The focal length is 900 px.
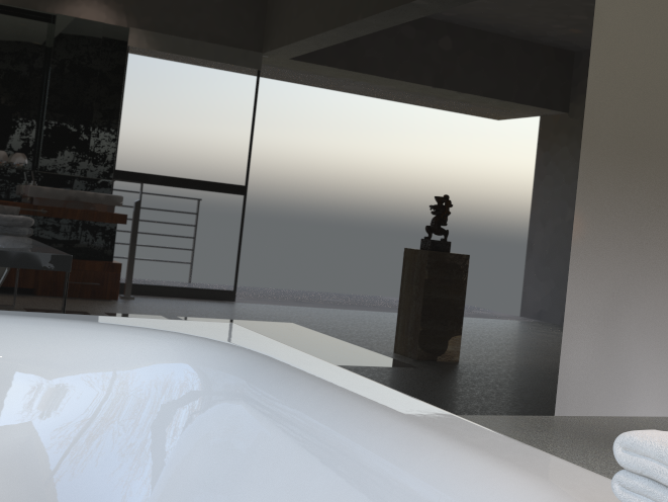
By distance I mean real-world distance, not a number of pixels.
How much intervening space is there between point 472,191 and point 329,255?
2.49ft

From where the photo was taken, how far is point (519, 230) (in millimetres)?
4165

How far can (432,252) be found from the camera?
13.0 feet

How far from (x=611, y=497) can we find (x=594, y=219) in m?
3.49

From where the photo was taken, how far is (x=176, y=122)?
3.41 m

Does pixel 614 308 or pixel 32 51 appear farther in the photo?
pixel 614 308

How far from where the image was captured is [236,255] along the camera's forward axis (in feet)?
11.7

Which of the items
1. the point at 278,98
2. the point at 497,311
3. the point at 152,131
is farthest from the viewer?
the point at 497,311

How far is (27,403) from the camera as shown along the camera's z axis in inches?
74.5

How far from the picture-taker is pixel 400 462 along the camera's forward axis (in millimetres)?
1220

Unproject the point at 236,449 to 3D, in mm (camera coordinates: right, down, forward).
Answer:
(-175, 357, 1634)

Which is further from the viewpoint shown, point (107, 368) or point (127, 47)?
point (127, 47)

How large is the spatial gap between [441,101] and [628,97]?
43.0 inches

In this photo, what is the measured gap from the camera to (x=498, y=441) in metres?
1.26

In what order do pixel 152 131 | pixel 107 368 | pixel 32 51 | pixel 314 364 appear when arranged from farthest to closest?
pixel 152 131, pixel 32 51, pixel 107 368, pixel 314 364

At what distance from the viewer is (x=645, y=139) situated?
4471 mm

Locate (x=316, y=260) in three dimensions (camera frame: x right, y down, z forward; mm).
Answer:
(-71, 39, 3712)

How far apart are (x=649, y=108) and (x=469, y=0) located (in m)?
1.17

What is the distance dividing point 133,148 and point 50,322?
1.46 m

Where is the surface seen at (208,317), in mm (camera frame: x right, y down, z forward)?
(-491, 258, 3521)

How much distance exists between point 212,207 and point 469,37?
142cm

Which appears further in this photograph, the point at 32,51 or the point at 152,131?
the point at 152,131

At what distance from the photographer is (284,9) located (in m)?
3.57
